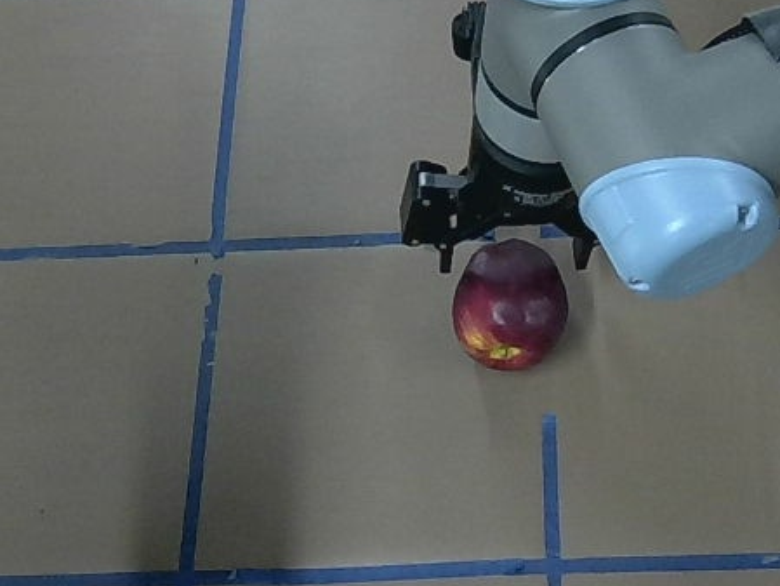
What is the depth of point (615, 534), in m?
0.791
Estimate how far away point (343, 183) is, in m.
0.909
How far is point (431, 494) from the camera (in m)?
0.806
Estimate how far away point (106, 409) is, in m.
0.845
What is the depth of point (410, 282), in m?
0.872
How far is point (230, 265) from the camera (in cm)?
88.6
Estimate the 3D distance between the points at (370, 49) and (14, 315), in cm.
33.1
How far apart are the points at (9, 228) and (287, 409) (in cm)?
26.4
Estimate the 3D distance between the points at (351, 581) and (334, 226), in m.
0.259
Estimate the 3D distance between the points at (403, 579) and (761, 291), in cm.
31.6
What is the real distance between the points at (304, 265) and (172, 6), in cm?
26.8
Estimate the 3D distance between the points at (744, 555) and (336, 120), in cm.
44.0
